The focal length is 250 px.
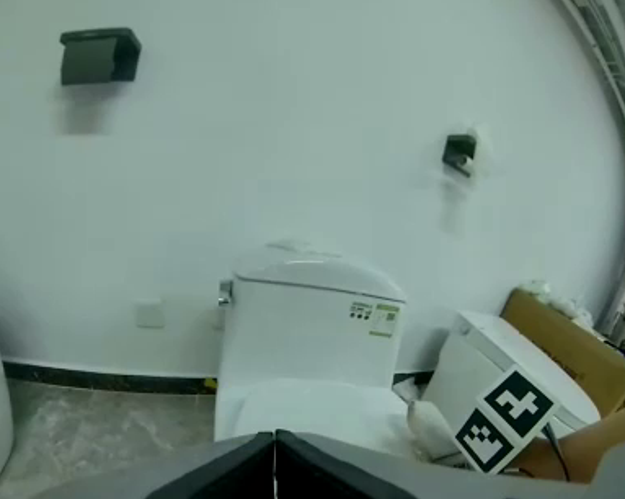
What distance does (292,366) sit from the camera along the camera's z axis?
0.452 meters

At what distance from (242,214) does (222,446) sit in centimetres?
64.3

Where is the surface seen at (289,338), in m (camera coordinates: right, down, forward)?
(-0.041, 0.169, 0.449)

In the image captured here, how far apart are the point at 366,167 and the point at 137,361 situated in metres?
0.975

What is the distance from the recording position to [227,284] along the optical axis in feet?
1.443

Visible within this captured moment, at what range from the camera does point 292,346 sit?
1.482ft

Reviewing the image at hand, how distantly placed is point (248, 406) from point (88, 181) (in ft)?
2.213

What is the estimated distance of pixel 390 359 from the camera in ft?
1.682

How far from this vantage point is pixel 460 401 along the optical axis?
829 mm

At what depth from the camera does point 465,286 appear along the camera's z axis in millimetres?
1095

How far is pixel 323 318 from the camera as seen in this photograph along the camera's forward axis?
1.551 feet

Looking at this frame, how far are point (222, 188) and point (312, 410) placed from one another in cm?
56.7

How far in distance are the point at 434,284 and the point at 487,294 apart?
1.455 feet

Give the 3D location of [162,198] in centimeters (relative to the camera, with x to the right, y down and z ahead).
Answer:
(-38.1, -15.1, 58.0)

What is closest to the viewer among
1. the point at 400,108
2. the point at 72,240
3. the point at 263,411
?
the point at 263,411

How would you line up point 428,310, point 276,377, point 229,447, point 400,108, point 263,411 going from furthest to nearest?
point 428,310 > point 400,108 > point 276,377 > point 263,411 > point 229,447

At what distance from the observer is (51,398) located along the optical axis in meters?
0.455

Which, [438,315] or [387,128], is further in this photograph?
[438,315]

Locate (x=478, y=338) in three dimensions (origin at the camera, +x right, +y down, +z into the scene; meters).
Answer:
(0.650, 0.303, 0.845)

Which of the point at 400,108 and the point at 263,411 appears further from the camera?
the point at 400,108

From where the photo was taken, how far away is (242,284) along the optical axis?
0.417m

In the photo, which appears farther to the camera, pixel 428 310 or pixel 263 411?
pixel 428 310

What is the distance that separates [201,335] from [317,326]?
1.478ft
